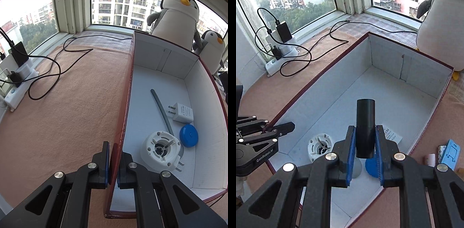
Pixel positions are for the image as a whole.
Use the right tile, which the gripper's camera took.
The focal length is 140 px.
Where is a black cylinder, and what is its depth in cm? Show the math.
Position in the image: (365, 127)
Opposite edges: (365, 98), (365, 158)
Size in the image = 158 - 98 = 60 px
Real size ≈ 5.3 cm
Depth = focal length · real size / size in the image = 140 · 5.3 / 60 = 12.4 cm
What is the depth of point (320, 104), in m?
0.27
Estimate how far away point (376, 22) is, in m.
0.49
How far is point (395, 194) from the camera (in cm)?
19.5
